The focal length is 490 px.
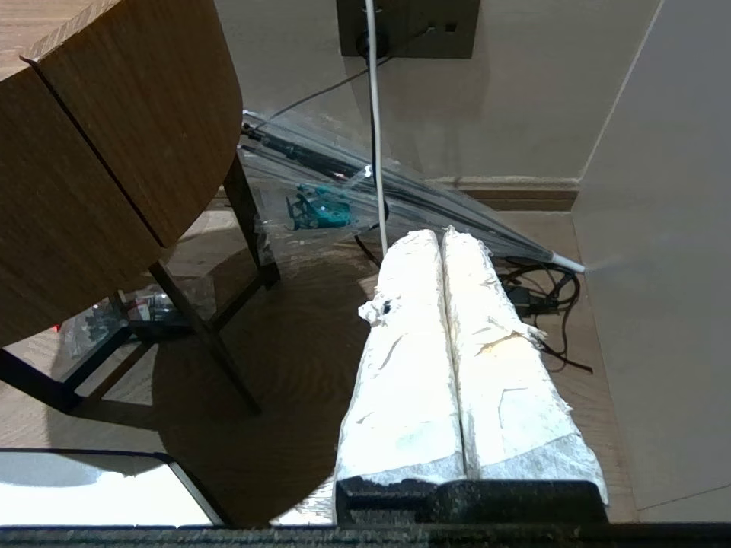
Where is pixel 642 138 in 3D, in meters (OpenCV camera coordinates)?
(0.372, -0.183, 0.632)

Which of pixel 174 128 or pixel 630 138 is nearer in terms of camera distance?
pixel 174 128

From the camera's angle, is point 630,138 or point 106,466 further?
point 630,138

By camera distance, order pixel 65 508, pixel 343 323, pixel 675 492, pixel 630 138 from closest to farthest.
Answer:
pixel 65 508
pixel 675 492
pixel 630 138
pixel 343 323

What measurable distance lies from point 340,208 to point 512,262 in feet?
1.050

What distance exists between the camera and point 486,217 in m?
0.832

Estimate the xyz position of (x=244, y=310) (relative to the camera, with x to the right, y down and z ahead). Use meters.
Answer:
(-0.203, 0.063, 0.837)

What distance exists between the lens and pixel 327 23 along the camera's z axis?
63.2cm

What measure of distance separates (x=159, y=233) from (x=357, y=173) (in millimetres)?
462

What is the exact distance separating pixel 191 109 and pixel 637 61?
60.3 cm

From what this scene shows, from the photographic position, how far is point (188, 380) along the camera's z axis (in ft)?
2.552

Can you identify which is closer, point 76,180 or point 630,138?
point 76,180

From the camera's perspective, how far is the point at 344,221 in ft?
2.509

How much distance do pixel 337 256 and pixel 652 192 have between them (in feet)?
1.670

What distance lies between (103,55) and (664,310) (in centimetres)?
61.9

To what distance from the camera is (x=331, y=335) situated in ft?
2.647

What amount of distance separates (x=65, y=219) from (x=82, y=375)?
55.0cm

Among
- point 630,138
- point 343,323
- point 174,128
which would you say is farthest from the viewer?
point 343,323

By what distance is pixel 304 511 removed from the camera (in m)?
0.675

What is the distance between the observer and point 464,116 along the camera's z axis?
2.474ft

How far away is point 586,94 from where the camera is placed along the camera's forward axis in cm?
70.4

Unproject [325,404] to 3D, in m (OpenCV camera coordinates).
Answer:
(-0.061, 0.200, 0.749)

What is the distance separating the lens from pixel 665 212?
22.66 inches
